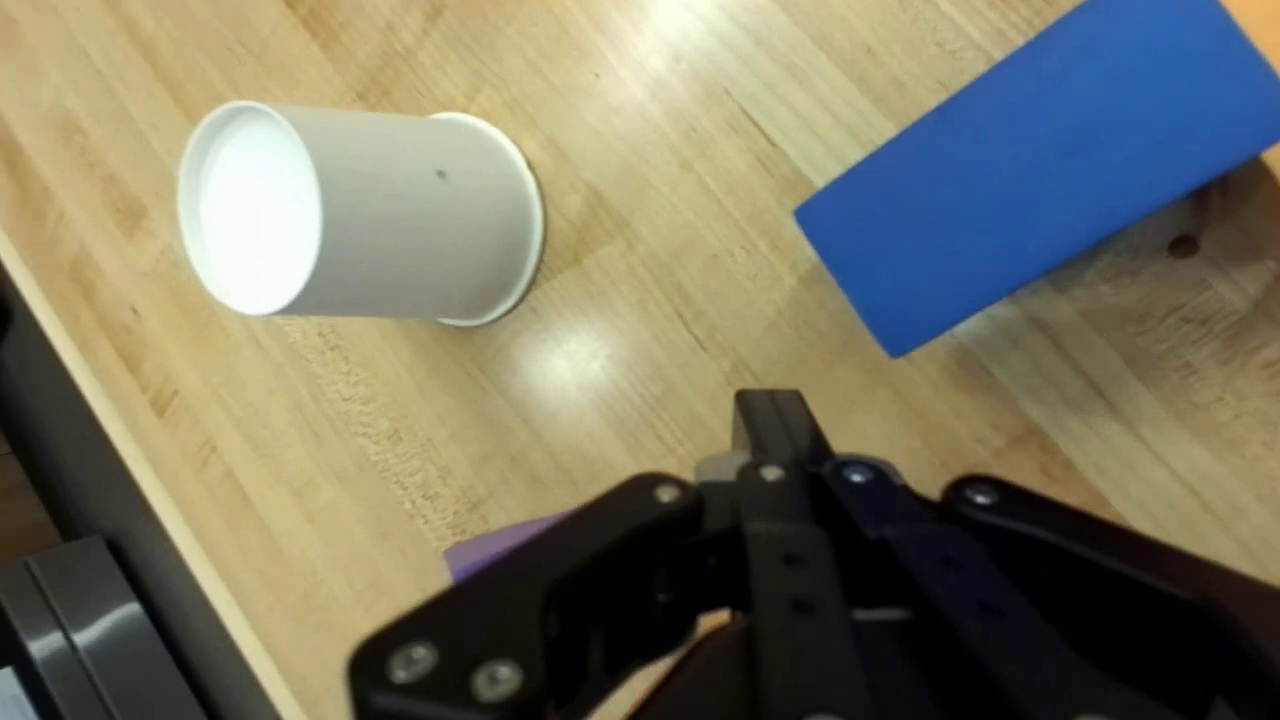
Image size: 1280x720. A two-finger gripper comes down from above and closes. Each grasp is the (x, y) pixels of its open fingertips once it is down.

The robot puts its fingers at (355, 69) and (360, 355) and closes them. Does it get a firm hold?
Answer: Yes

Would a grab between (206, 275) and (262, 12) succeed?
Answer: No

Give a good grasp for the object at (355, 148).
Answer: [[340, 348], [349, 79]]

